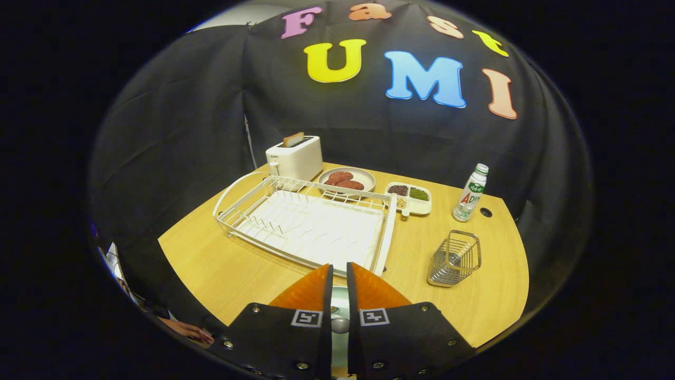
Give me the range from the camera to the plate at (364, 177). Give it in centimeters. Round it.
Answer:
65 centimeters
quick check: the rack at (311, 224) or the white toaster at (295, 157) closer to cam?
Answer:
the rack
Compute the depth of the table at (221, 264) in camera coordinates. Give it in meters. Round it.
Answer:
0.32 meters
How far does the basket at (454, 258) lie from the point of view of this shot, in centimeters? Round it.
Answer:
30 centimeters
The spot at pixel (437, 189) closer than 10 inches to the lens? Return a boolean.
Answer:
false
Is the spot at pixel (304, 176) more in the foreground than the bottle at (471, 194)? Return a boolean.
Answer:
false
